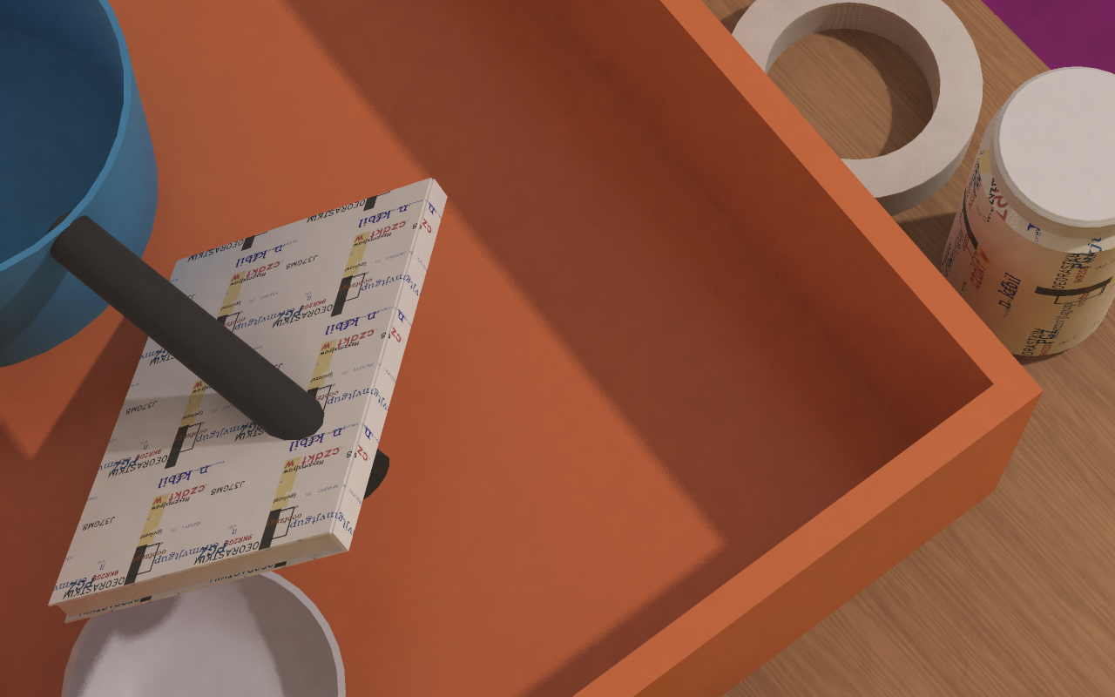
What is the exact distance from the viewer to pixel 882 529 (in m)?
1.01

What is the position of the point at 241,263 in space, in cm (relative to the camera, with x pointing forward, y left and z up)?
(109.6, 13.0, 3.5)

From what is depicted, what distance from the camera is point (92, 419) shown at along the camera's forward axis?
3.656 ft

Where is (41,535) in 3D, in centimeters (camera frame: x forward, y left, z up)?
(109.6, 21.3, -7.7)

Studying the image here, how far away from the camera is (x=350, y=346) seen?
3.320 ft

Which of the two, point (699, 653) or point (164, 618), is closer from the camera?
point (699, 653)

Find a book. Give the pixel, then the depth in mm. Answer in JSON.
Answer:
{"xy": [216, 465], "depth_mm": 1002}

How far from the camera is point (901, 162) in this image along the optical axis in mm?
1135

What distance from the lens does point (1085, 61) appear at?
86.15 inches

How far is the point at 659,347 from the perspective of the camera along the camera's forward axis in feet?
3.69

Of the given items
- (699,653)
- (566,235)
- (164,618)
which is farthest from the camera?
(566,235)

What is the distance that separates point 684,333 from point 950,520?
0.450ft

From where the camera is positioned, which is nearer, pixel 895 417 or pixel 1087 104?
pixel 1087 104

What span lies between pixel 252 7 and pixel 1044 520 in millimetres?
414

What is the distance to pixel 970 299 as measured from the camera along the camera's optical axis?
1.10 meters

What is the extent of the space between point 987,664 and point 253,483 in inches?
12.34

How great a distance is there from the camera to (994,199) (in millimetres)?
1026

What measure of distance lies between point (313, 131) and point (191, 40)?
7.2 centimetres
